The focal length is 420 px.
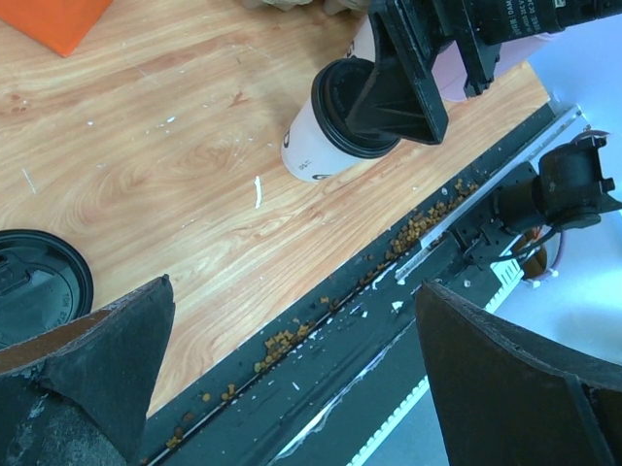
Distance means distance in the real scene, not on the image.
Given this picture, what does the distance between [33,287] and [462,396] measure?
0.986ft

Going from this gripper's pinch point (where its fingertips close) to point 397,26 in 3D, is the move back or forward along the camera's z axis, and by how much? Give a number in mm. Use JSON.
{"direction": "forward", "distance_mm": 65}

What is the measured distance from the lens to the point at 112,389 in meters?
0.10

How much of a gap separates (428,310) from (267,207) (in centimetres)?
29.9

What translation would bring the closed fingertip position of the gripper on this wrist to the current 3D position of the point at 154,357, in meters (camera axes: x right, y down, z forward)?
(-0.042, 0.019, -0.024)

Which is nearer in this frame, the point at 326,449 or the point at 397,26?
the point at 397,26

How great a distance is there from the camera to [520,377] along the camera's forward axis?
3.20 inches

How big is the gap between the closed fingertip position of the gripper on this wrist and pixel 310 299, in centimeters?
28.3

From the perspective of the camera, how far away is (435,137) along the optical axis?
0.27 m

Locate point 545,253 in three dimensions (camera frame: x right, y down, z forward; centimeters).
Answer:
(32.5, 2.9, 58.8)

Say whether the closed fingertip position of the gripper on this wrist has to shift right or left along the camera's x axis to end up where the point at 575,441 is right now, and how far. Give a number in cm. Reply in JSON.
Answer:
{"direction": "right", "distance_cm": 4.7}

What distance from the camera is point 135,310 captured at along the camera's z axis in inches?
4.36

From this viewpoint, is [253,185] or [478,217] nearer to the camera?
[253,185]

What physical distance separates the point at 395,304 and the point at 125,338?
38.9 cm

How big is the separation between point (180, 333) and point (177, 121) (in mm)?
198

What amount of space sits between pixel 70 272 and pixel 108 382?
24.9 centimetres

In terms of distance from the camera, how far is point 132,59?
0.39 metres

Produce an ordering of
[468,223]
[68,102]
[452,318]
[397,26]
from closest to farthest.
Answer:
[452,318] < [397,26] < [68,102] < [468,223]

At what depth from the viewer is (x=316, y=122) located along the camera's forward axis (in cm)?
34.8

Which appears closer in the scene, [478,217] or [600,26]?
[478,217]

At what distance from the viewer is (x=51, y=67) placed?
1.167 feet

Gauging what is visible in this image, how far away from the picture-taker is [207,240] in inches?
15.12

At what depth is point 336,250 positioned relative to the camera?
0.45 meters

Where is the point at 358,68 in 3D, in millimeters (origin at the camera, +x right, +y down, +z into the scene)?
(39, -139, 357)

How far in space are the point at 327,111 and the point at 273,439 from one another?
286 millimetres

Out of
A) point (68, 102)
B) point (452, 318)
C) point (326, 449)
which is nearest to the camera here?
point (452, 318)

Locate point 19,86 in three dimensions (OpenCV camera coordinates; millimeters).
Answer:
(-243, -122, 341)
